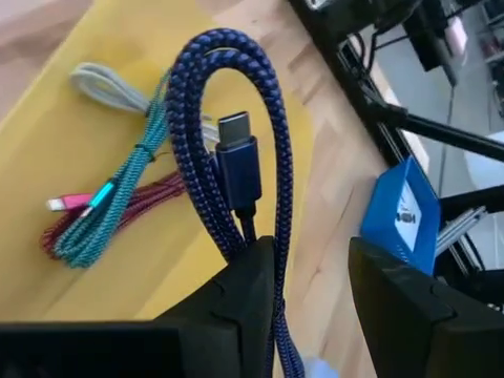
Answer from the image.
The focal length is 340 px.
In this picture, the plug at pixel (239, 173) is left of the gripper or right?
left
